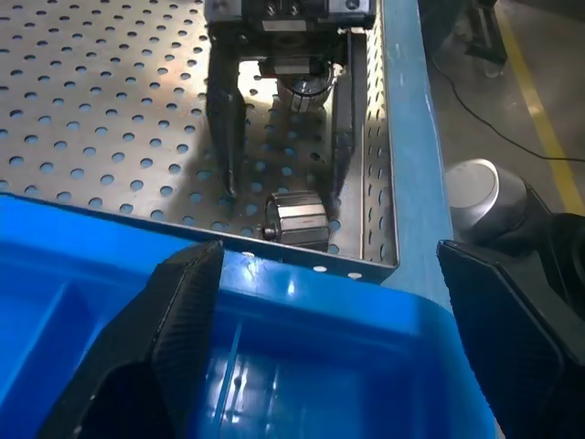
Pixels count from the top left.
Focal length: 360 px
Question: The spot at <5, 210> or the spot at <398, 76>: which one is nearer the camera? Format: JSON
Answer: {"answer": "spot at <5, 210>"}

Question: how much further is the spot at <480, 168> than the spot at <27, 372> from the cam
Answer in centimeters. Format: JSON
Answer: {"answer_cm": 26.0}

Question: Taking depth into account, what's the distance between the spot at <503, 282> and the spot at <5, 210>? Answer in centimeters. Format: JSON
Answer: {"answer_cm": 13.2}

